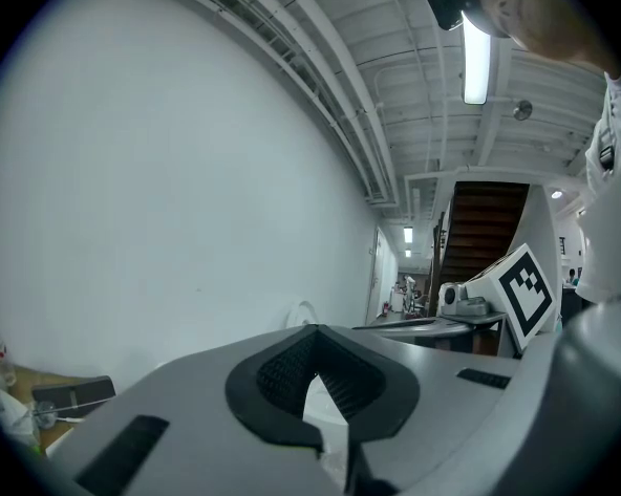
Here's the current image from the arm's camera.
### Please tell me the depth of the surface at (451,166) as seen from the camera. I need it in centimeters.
147.5cm

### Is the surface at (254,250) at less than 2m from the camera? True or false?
True

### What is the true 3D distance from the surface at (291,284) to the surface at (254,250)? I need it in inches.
14.9in

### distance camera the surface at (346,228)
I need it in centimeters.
177.2cm

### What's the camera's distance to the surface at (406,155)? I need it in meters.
1.628m

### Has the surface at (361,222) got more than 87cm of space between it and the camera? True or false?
True

